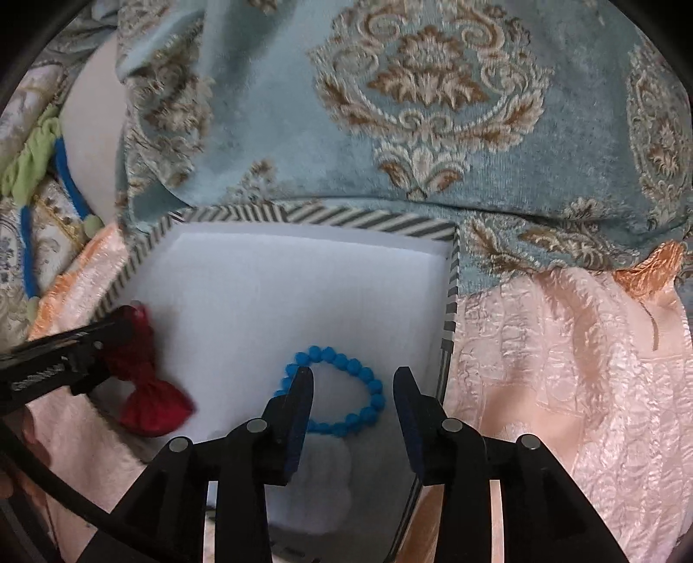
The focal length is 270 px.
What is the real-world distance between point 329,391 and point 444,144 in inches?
8.48

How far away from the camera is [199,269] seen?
0.794ft

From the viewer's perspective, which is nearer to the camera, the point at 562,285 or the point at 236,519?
the point at 236,519

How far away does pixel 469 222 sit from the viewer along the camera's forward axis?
0.691 feet

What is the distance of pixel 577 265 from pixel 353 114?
231 mm

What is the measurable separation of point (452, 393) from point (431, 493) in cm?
6.1

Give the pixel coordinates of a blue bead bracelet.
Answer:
(347, 392)

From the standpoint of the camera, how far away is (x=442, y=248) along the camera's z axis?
198 mm

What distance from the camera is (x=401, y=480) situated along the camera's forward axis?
0.388 feet

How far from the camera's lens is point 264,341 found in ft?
0.601

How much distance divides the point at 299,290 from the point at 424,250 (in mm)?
105

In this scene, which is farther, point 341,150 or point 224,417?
point 341,150

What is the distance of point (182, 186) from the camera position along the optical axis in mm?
286

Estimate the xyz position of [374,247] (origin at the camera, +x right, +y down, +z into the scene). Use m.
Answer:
(0.022, -0.051, 0.220)

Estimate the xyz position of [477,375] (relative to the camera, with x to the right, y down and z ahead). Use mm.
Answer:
(79, 41, 147)

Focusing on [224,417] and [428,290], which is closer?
[224,417]

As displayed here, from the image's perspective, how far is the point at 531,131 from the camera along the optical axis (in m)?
0.150

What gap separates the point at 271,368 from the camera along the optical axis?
0.170 m
